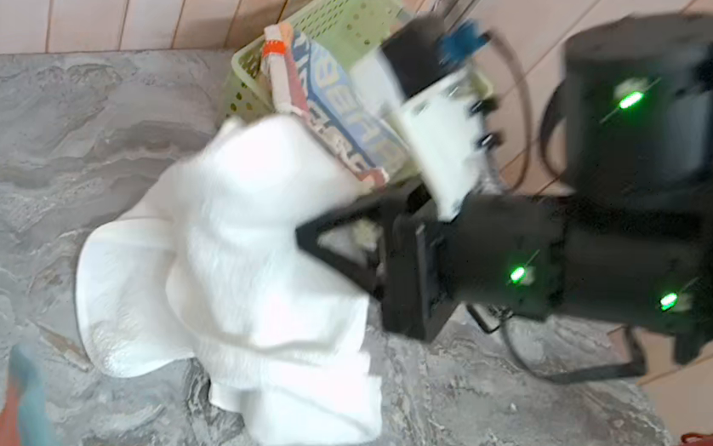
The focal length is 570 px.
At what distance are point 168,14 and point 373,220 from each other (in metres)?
0.40

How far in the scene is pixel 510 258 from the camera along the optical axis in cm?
28.7

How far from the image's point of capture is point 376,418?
43.5cm

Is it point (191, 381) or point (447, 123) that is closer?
point (447, 123)

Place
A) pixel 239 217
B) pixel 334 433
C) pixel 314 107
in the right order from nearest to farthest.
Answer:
pixel 239 217, pixel 334 433, pixel 314 107

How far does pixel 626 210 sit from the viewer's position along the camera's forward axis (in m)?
0.26

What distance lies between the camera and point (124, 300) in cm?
42.2

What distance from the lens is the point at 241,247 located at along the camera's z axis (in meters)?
0.35

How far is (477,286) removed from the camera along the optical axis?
0.30 m

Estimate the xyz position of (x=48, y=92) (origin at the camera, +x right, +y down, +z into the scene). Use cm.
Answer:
(-29.0, -11.5, 49.2)

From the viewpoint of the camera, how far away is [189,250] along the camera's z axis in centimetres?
36.6

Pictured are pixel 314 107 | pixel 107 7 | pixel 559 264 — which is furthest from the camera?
pixel 314 107

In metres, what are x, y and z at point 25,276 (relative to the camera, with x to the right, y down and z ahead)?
(-0.257, 0.039, 0.400)

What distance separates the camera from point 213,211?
1.146 ft

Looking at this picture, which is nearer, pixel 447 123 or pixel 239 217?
pixel 447 123

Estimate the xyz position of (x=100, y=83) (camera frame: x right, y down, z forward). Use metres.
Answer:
(-0.255, -0.129, 0.529)

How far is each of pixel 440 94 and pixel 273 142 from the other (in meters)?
0.12

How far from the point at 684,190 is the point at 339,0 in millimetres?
534

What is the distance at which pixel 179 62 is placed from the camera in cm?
60.0

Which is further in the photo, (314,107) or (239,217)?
(314,107)

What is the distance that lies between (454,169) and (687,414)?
2.069 ft

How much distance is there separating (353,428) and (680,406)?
51.6cm

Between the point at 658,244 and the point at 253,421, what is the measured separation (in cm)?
28.6
